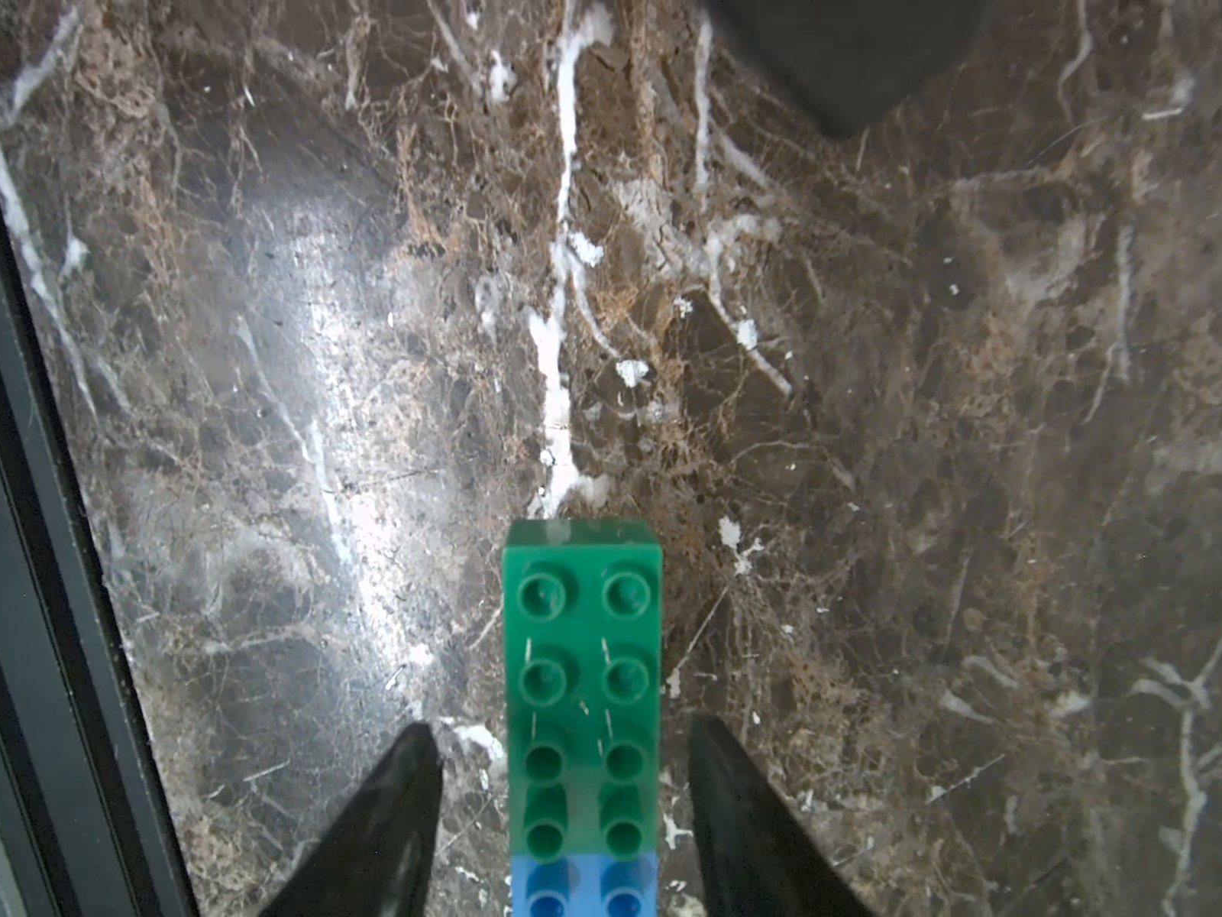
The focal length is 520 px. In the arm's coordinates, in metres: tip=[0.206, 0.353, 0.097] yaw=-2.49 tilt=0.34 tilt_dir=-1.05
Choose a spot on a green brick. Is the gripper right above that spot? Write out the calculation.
Green brick: at (582, 568)
Where the gripper would land: (563, 727)
Offset right in the picture ≈ 0.004 m
Offset up in the picture ≈ 0.031 m
Picture right, in the arm's axes = (cos(yaw), sin(yaw)) = (cos(-2.49), sin(-2.49)) = (-0.795, -0.606)
Picture up, in the arm's axes = (-sin(yaw), cos(yaw)) = (0.606, -0.795)
Move = offset right × picture right + offset up × picture up = 0.004 × (-0.795, -0.606) + 0.031 × (0.606, -0.795) = (0.016, -0.027) m
Target = tip + move = (0.206, 0.353) + (0.016, -0.027) = (0.222, 0.326) m
Length of the move = √(0.016² + (-0.027)²) = 0.031 m
Lined up (within 0.02 m)? 0.031 ≥ 0.02, so no
